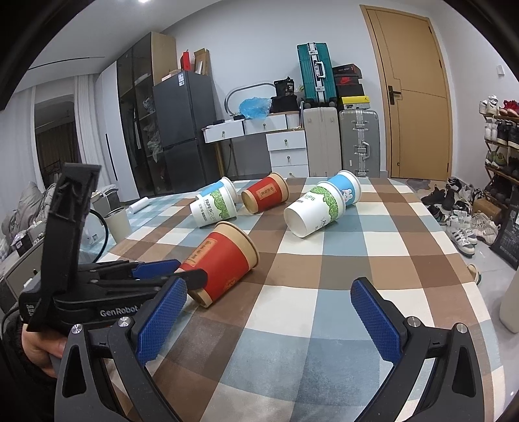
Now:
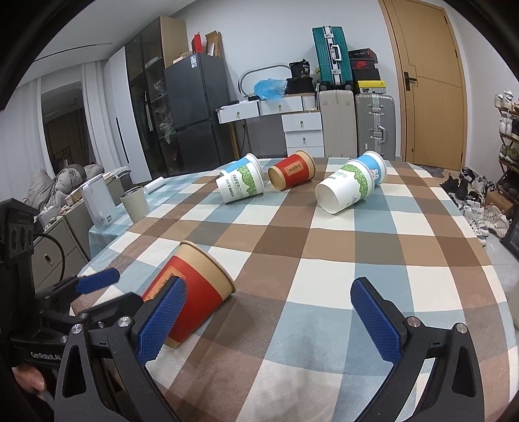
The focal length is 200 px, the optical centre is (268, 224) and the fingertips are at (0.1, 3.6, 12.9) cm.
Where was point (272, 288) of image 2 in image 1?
[232, 314]
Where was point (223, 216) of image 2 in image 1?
[196, 240]
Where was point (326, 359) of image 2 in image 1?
[281, 387]
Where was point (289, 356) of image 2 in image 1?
[244, 382]
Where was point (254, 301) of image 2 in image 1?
[214, 326]
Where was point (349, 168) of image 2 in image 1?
[318, 191]
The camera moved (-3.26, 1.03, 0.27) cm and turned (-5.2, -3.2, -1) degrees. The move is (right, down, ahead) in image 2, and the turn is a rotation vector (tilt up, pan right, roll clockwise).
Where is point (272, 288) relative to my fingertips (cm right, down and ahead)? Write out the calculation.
Same point in image 1: (232, 314)
Lens distortion: too large to triangulate
Depth by eye: about 20.6 cm
Right of the camera: about 0.4 cm
Down from the camera: about 6.8 cm
Offset = (right, down, depth) - fingertips = (0.4, 6.8, 20.6) - (0.1, 3.6, 12.9) = (0.3, 3.2, 7.7) cm
Would closing now pinch that exact spot? no
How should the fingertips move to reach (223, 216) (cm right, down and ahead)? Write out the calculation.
Same point in image 1: (196, 240)
Lens distortion: too large to triangulate
Depth by eye: about 36.3 cm
Right of the camera: about -8.5 cm
Down from the camera: about -1.5 cm
Offset = (right, down, depth) - fingertips = (-8.5, -1.5, 36.3) - (0.1, 3.6, 12.9) = (-8.6, -5.1, 23.4) cm
Would closing now pinch that exact spot? no
